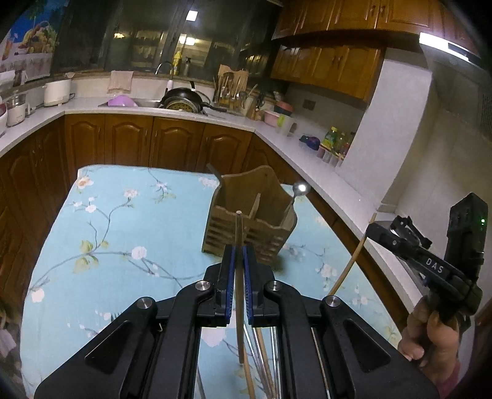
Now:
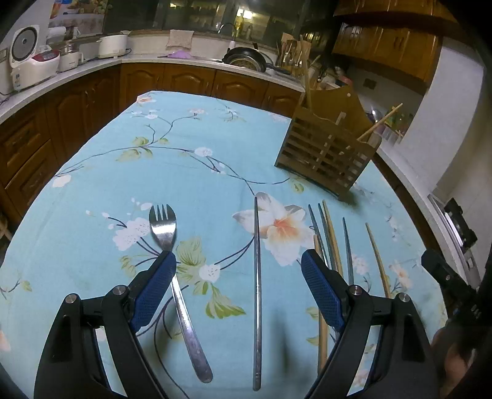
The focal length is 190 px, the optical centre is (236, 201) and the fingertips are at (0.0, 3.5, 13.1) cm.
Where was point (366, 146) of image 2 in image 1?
[280, 230]
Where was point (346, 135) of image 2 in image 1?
[259, 226]
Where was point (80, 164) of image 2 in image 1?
[46, 277]
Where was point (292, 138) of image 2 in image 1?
[211, 232]
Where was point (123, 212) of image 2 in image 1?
[93, 323]
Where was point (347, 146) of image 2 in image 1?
[263, 234]
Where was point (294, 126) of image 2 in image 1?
[210, 223]
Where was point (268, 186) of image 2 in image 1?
[196, 279]
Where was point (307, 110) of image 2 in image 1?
[220, 210]
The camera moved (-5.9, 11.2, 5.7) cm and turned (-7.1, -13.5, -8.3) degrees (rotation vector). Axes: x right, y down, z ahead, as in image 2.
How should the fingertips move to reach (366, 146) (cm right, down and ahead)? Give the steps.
Match in image 1: (280, 230)
Lens distortion: too large to triangulate
Depth ≈ 23.4 cm
Right of the camera ≈ 20.0 cm
Down from the camera ≈ -8.5 cm
From the fingertips = (right, down, depth) - fingertips = (20.0, -8.5, 23.4) - (0.0, 3.5, 13.1) = (20.0, -12.0, 10.3) cm
Between the fingers? no
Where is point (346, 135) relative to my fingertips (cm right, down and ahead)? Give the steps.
Match in image 1: (259, 226)
Lens distortion: too large to triangulate
Depth ≈ 24.2 cm
Right of the camera ≈ 16.7 cm
Down from the camera ≈ -10.1 cm
From the fingertips = (right, down, depth) - fingertips = (16.7, -10.1, 24.2) - (0.0, 3.5, 13.1) = (16.7, -13.6, 11.1) cm
Between the fingers? no
